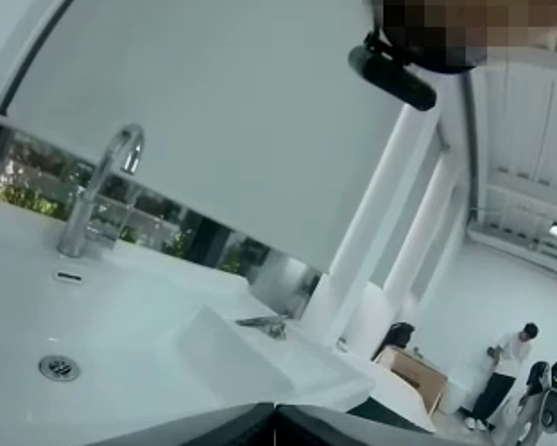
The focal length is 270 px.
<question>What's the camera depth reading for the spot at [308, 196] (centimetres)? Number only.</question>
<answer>123.0</answer>
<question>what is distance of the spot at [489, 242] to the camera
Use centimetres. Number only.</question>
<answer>355.6</answer>
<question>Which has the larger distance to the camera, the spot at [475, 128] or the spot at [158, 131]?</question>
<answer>spot at [475, 128]</answer>
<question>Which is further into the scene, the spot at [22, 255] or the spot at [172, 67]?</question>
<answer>spot at [172, 67]</answer>
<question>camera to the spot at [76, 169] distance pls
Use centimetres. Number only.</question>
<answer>68.4</answer>
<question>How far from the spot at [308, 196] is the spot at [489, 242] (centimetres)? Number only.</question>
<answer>386.7</answer>
